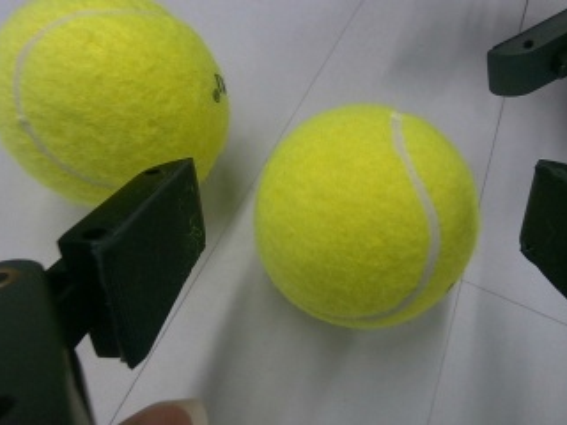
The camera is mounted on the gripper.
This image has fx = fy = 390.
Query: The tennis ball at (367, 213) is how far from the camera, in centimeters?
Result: approximately 8.9 centimeters
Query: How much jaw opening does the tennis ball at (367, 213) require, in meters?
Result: approximately 0.060 meters
